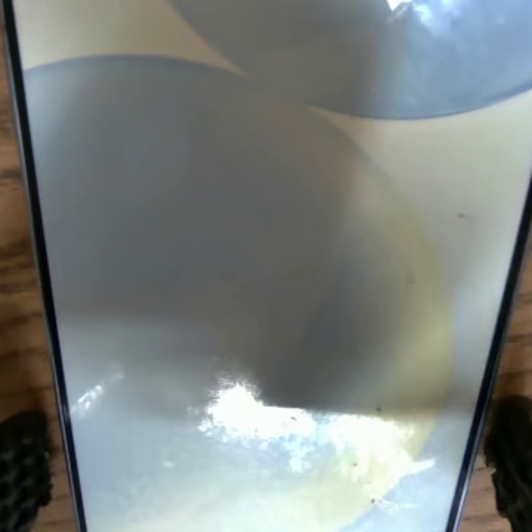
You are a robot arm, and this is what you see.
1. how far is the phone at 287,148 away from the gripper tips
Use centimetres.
About 5.8 cm from the phone at 287,148.
